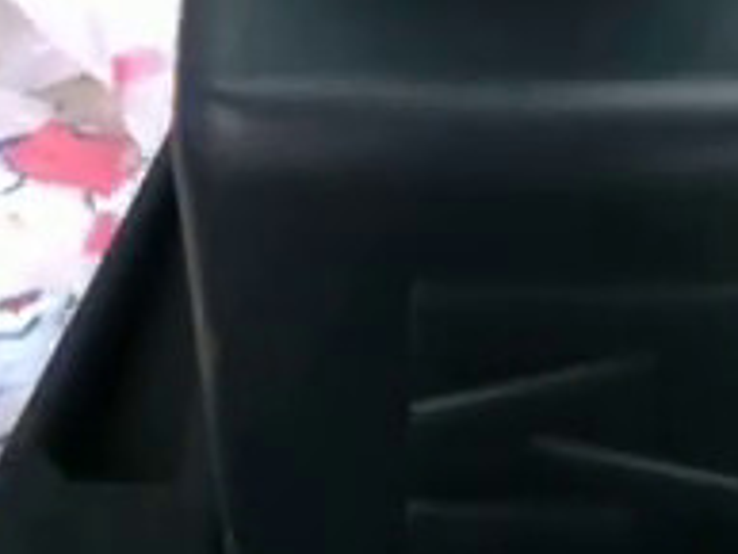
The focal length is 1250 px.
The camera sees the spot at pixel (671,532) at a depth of 0.066 metres.
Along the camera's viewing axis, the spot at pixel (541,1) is 0.056 metres out.
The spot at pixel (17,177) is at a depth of 0.407 metres.
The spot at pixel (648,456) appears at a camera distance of 0.063 metres.
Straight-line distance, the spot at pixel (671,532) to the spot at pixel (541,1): 0.029 metres.
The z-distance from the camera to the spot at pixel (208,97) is 0.053 metres.
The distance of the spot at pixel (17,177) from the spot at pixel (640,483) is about 0.369 metres.
